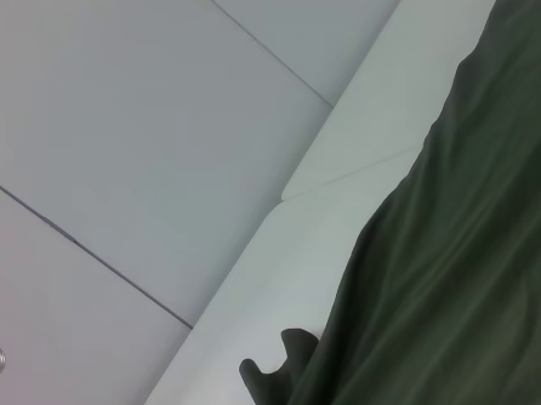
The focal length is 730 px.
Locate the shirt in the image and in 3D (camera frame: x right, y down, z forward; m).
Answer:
(508, 243), at (0.150, 0.025, 0.467)

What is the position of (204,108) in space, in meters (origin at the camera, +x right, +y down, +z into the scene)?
(-0.090, -0.129, 1.000)

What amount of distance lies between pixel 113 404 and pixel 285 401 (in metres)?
0.404

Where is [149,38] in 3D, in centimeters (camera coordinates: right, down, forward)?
(-16.2, -22.1, 98.0)

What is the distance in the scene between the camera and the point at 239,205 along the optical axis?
100.6 centimetres

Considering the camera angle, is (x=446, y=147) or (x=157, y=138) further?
(x=157, y=138)

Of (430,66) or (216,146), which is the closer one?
(430,66)

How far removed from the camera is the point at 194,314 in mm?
965

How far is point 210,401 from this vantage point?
72.1cm

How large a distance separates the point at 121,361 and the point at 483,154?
555 mm

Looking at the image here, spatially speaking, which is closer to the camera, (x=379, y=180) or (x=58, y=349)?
(x=379, y=180)

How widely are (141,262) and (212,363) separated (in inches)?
8.49

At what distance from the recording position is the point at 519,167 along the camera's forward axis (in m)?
0.502

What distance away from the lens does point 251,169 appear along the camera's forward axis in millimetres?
1018

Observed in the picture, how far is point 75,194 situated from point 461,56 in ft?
1.622

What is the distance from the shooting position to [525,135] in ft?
1.747

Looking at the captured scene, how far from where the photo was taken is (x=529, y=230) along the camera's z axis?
17.91 inches

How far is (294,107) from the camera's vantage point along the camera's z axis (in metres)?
1.050
